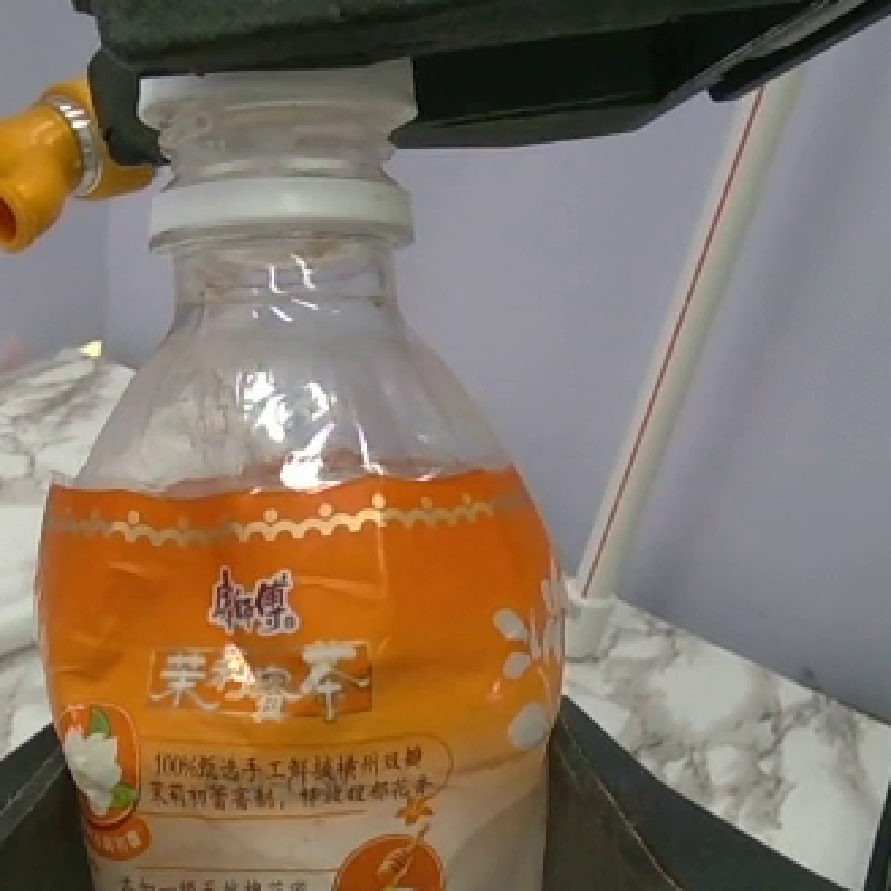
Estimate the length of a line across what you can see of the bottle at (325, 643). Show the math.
Real span ≈ 5.7 cm
Edge pixels: (42, 643), (560, 643)
Span in the image = 560 − 42 = 518 px
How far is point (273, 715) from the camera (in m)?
0.103
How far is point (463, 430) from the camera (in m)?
0.116
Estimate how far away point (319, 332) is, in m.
0.112
